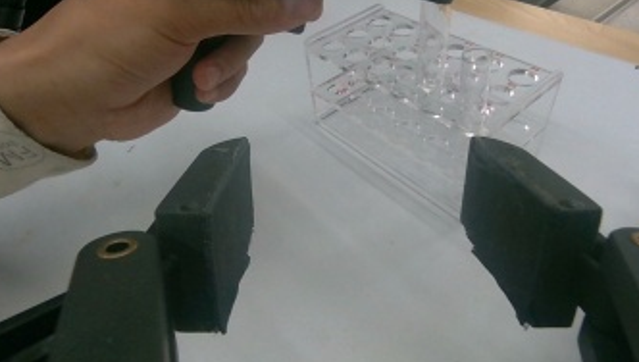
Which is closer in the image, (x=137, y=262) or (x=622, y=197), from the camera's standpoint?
(x=137, y=262)

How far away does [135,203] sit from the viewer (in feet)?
1.019

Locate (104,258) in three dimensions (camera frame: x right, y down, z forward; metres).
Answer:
(-0.034, 0.012, 0.067)

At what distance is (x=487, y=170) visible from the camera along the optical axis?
9.3 cm

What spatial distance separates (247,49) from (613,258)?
0.175 m

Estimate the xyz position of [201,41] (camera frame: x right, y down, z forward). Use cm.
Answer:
(-5.4, -6.4, 19.2)

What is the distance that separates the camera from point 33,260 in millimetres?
282

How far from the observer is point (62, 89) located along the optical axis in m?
0.176

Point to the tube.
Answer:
(434, 20)

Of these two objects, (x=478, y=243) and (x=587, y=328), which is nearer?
(x=587, y=328)

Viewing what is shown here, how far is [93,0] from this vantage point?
6.57 inches

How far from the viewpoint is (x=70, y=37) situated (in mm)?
168

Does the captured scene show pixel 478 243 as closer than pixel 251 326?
Yes

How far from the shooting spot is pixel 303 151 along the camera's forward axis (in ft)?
1.084

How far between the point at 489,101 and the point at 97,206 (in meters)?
0.279

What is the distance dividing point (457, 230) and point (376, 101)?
10.2 cm

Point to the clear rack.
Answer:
(432, 87)

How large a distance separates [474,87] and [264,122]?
0.594ft

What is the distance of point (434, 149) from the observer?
10.30 inches
